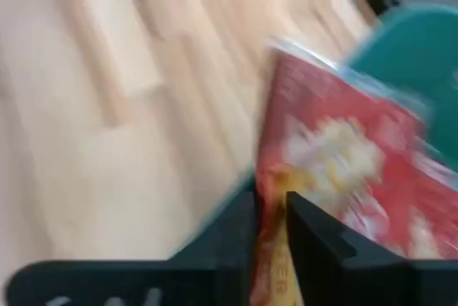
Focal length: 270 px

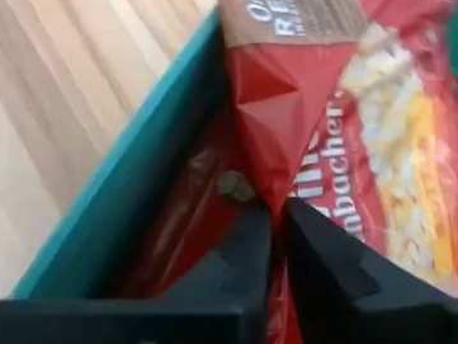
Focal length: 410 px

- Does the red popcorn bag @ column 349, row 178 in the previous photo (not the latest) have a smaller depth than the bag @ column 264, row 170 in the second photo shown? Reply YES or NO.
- NO
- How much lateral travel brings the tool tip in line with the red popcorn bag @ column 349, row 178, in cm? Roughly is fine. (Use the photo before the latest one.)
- 3 centimetres right
